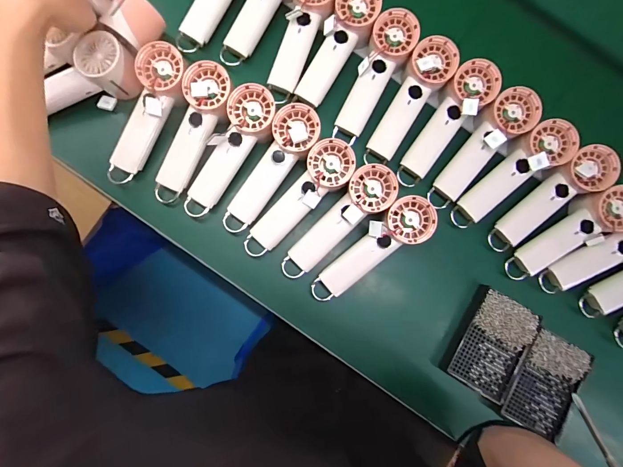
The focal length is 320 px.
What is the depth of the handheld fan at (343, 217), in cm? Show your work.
Endpoints: (387, 166), (292, 278)
Actual size ~ 20.0 cm
Size in pixels = sqrt((387 - 292)**2 + (278 - 166)**2) = 147 px
Distance = focal length * actual size / size in pixels = 320 * 20.0 / 147 = 43.5 cm
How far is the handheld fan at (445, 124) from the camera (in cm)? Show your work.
Endpoints: (495, 64), (397, 173)
Actual size ~ 20.6 cm
Size in pixels = sqrt((495 - 397)**2 + (173 - 64)**2) = 147 px
Distance = focal length * actual size / size in pixels = 320 * 20.6 / 147 = 44.8 cm
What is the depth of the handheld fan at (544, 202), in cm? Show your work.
Endpoints: (487, 237), (618, 155)
Actual size ~ 22.2 cm
Size in pixels = sqrt((618 - 487)**2 + (237 - 155)**2) = 155 px
Distance = focal length * actual size / size in pixels = 320 * 22.2 / 155 = 45.8 cm
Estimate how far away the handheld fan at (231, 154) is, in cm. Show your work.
Endpoints: (260, 84), (198, 218)
Actual size ~ 20.4 cm
Size in pixels = sqrt((260 - 198)**2 + (218 - 84)**2) = 148 px
Distance = focal length * actual size / size in pixels = 320 * 20.4 / 148 = 44.1 cm
